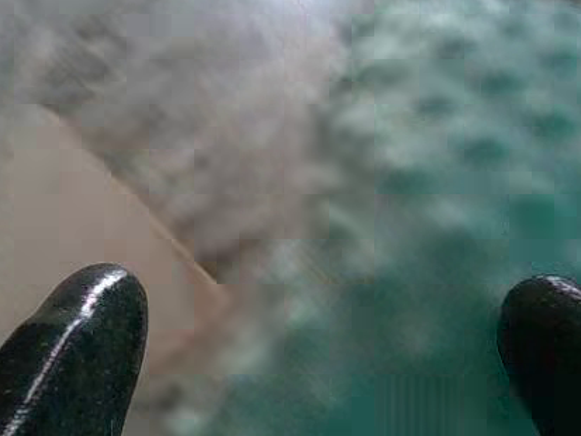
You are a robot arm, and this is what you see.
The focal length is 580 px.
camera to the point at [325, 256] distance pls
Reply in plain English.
Depth: 11 cm.
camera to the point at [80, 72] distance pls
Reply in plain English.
Depth: 74 cm.
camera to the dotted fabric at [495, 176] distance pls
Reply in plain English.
Depth: 12 cm.
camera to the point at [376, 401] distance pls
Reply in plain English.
Depth: 10 cm.
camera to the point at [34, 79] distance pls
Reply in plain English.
Depth: 72 cm.
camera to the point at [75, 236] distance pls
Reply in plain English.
Depth: 61 cm.
